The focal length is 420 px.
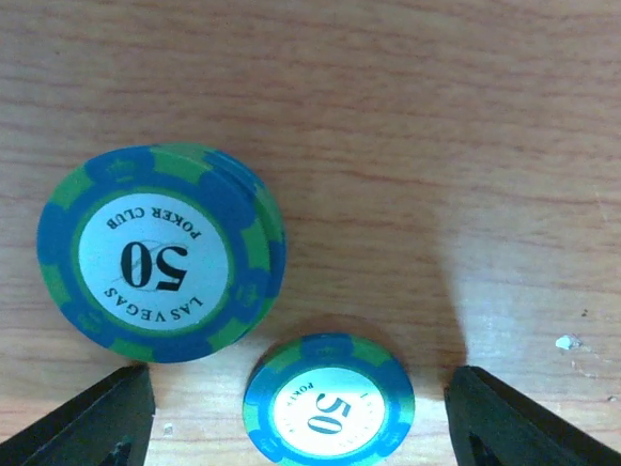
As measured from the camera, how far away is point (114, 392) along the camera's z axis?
75 mm

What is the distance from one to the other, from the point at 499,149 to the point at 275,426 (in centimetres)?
7.7

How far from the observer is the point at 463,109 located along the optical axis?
3.04 inches

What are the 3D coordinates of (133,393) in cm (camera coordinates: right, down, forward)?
(-3.5, 3.2, 8.1)

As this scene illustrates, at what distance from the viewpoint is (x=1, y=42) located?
70 mm

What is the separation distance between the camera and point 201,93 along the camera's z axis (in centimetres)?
7.4

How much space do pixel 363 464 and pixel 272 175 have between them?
7.3cm

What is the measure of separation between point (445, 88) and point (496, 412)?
0.058 metres

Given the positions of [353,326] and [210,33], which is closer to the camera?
[210,33]

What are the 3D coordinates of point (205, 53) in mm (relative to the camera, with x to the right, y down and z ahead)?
(-18, -31, 72)

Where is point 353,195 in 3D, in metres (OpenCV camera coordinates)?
(0.008, -0.007, 0.082)

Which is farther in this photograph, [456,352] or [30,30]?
[456,352]

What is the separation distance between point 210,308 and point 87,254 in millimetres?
23

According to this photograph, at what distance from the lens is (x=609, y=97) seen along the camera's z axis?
3.06 inches

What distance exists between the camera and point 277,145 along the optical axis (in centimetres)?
7.8

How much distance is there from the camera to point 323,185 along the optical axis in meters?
0.081

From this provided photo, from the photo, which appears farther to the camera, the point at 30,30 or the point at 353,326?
the point at 353,326

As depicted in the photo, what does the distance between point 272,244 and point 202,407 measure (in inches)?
1.97

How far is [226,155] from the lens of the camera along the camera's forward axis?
0.251 ft

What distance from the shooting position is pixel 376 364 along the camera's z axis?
92 mm
